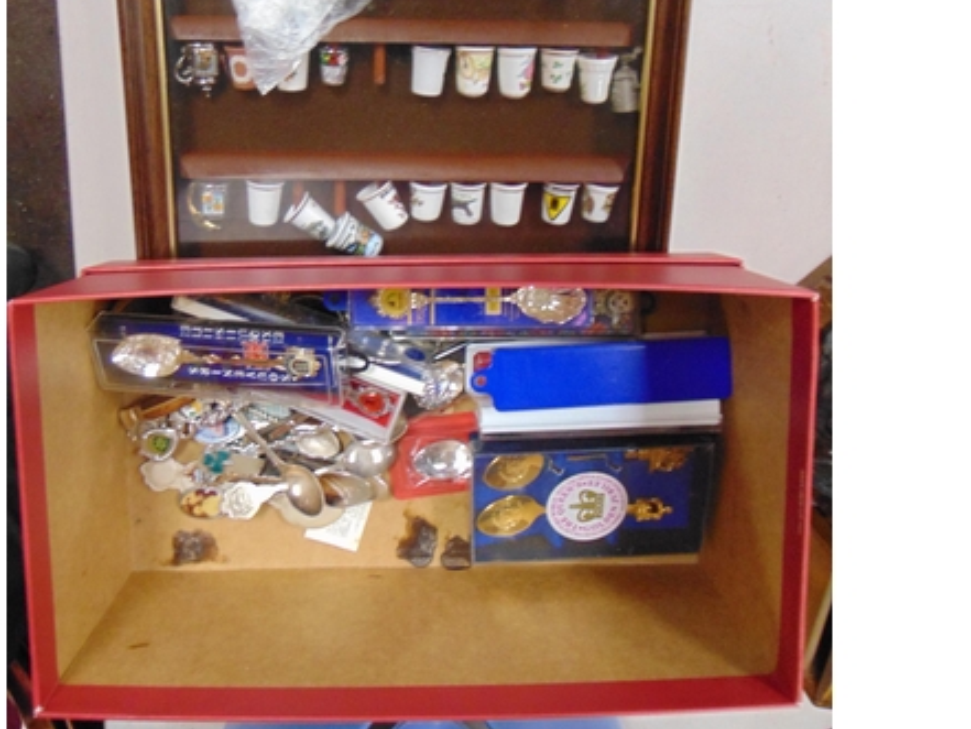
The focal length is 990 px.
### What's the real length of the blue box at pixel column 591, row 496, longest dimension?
4.5 inches

